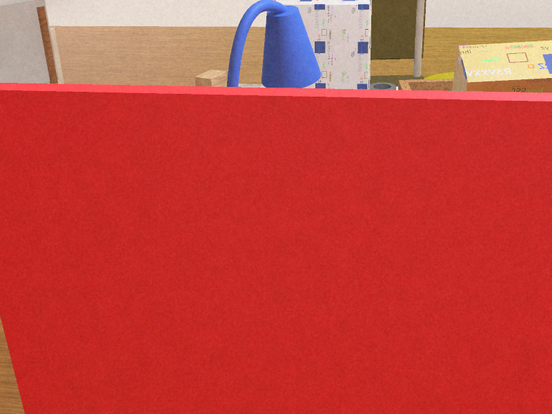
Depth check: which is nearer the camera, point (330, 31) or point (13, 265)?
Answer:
Point (13, 265).
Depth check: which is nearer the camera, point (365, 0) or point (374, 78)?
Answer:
Point (365, 0).
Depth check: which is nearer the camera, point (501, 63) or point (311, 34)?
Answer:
Point (501, 63).
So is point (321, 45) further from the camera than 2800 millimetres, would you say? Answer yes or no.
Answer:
No.
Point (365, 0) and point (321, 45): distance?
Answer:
98 millimetres.
